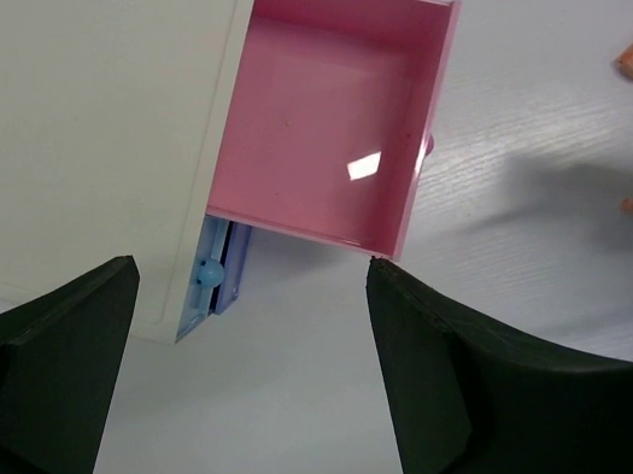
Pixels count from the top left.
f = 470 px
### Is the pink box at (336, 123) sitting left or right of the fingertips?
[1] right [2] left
1

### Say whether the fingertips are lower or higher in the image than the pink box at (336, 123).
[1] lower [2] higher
1

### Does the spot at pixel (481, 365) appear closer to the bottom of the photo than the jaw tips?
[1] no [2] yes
2

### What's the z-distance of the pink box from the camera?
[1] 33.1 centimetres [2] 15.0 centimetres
1

